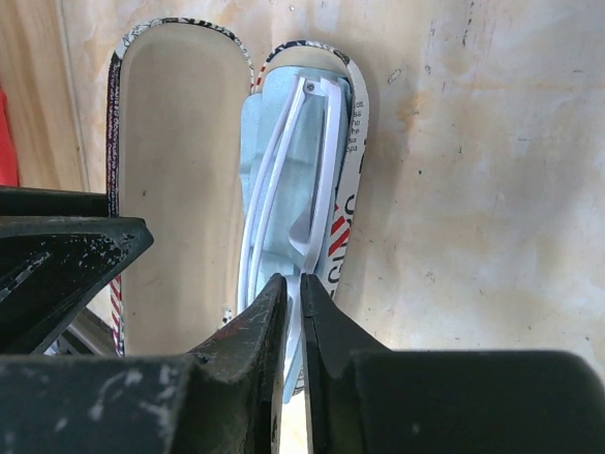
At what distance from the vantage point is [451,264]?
0.149m

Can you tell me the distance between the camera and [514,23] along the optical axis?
4.74 inches

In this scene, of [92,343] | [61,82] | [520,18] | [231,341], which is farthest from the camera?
[92,343]

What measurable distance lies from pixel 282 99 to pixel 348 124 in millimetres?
27

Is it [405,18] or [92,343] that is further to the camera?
[92,343]

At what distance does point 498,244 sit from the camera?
0.447ft

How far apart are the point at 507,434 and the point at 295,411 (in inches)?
8.52

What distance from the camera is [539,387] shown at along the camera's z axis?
1.28 inches

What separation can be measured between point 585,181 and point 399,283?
0.245 feet

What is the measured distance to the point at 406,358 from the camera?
0.034m

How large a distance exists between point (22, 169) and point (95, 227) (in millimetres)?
229

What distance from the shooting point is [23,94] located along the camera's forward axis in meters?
0.307

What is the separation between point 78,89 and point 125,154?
234mm

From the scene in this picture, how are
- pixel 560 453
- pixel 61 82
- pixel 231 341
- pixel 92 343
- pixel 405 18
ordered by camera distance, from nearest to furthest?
pixel 560 453 < pixel 231 341 < pixel 405 18 < pixel 61 82 < pixel 92 343

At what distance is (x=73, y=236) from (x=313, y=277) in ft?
0.272

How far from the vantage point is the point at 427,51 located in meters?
0.139

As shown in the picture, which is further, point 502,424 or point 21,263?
point 21,263

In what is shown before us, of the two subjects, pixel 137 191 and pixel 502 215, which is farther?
pixel 137 191

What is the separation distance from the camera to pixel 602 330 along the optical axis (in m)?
0.121

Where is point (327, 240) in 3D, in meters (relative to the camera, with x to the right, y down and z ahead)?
(0.009, 0.005, 0.141)

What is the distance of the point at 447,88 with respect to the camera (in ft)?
0.451

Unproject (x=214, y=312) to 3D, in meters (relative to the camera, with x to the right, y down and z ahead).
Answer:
(-0.046, 0.045, 0.211)

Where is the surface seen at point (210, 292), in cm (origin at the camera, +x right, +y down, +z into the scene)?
(-4.6, 3.3, 20.3)
